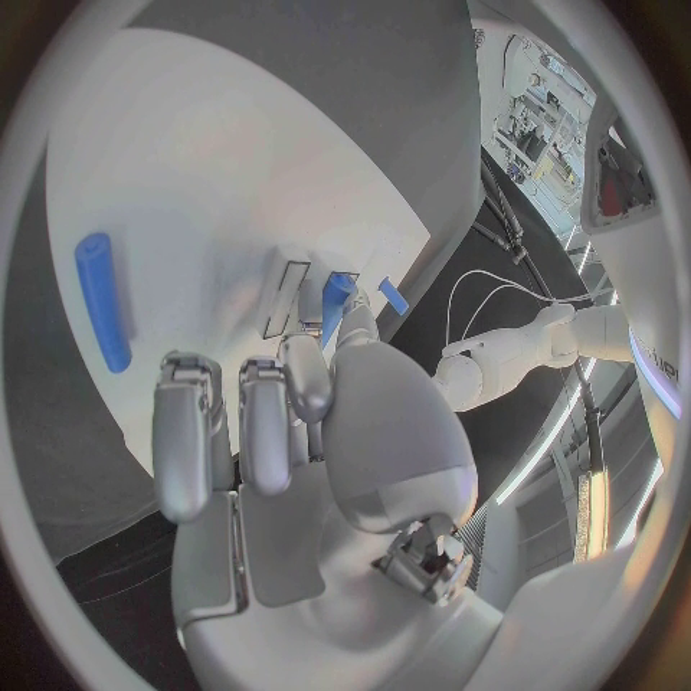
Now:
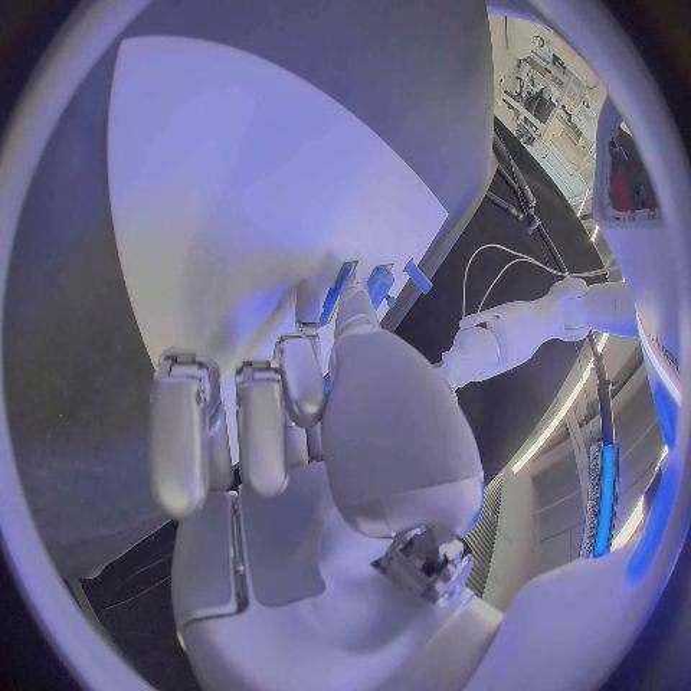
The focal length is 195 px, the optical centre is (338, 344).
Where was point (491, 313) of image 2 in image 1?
[475, 340]
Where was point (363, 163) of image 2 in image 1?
[321, 154]
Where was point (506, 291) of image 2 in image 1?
[491, 318]
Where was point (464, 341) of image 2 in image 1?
[446, 371]
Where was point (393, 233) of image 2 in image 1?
[365, 245]
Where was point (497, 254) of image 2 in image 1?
[482, 280]
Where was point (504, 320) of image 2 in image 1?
[489, 348]
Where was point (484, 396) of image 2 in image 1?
[467, 427]
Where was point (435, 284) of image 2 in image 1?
[418, 312]
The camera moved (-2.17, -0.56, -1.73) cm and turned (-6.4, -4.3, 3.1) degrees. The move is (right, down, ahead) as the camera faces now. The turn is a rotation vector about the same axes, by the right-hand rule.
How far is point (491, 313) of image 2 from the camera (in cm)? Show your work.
Match in image 1: (475, 340)
Lens distortion: too large to triangulate
Estimated depth ≈ 33.2 cm
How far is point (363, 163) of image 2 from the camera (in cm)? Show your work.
Match in image 1: (321, 154)
Lens distortion: small
Corrected for the turn = (321, 154) rotated by (6.4, 4.3, -3.1) degrees = (322, 109)
Shift in y = 109 - 163 = -54 px
Pixels from centre = 109 - 344 = -235 px
Depth = (focal length · move down - pixels from centre · move ahead) / shift = (195 · (-0.56) - (-235) · (-1.73)) / (-54) = (-109.2 - 406.55) / (-54) = -515.75 / (-54) = 9.6 cm
